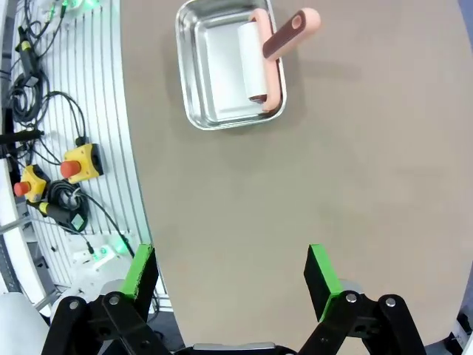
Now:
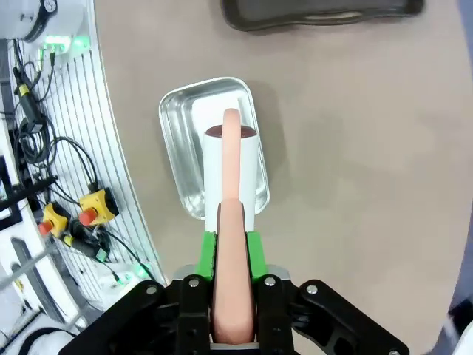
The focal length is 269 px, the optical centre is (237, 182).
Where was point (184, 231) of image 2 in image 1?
[179, 166]
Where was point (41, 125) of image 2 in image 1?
[37, 79]
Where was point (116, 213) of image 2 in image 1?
[101, 172]
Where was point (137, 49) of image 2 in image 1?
out of view
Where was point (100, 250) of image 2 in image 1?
[77, 216]
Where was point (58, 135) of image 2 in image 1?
[52, 90]
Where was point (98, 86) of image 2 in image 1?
[104, 39]
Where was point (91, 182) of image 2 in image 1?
[79, 136]
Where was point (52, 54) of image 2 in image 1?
[64, 7]
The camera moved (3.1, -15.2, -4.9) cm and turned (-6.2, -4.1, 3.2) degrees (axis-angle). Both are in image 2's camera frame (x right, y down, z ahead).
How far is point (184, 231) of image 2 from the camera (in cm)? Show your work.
Match in image 1: (179, 166)
Lens distortion: small
Without the rotation = (179, 166) rotated by (6.2, 4.1, -3.2) degrees = (197, 140)
Parallax in y = 140 - 231 = -91 px
Pixels from centre = 140 - 182 = -42 px
Depth = (focal length · move down - pixels from centre · move ahead) / parallax = (269 · (-15.2) - (-42) · (-4.9)) / (-91) = (-4088.8 - 205.8) / (-91) = -4294.6 / (-91) = 47.2 cm
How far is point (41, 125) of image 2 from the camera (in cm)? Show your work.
Match in image 1: (37, 79)
Lens distortion: too large to triangulate
Depth by eye ≈ 60.9 cm
